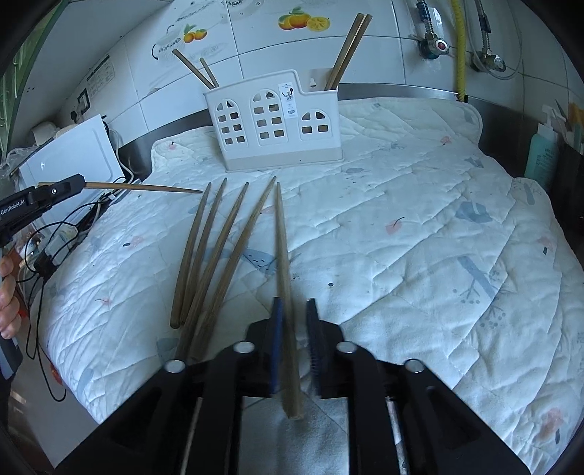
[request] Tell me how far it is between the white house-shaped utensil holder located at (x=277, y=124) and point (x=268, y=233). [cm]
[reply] 17.6 cm.
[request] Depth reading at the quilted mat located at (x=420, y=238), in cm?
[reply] 16.1 cm.
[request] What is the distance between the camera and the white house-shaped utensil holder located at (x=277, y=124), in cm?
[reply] 27.8 cm.
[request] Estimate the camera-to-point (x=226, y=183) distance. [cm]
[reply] 30.7 cm.
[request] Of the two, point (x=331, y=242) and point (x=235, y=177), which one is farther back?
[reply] Point (x=235, y=177).
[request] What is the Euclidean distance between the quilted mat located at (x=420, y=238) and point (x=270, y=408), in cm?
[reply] 16.1 cm.
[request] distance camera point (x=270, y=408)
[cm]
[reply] 9.2 cm.
